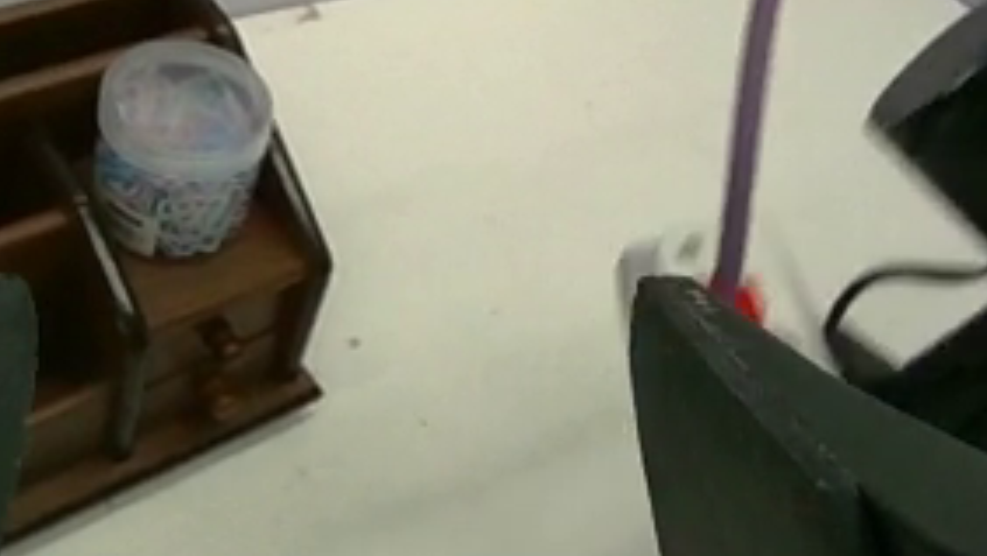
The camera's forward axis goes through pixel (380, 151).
Estimate where the small lidded jar is relative to the camera in 3D, returning x, y, z in centimetres with axes x right, y down, z forward.
=> (-6.7, -0.1, 46.4)
